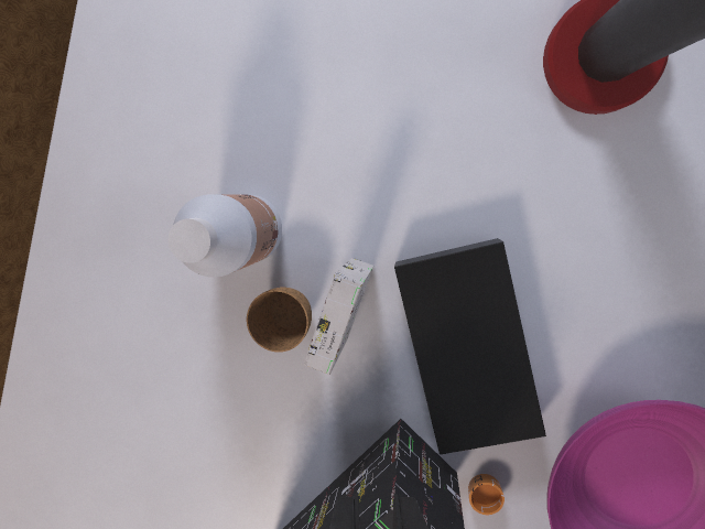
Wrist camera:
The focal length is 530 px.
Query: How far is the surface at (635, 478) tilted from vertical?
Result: 90°.
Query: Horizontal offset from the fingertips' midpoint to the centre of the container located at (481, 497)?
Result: 19.3 cm.
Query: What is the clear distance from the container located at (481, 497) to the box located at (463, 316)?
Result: 4.1 cm.
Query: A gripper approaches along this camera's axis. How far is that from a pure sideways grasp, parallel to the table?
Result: 80°.
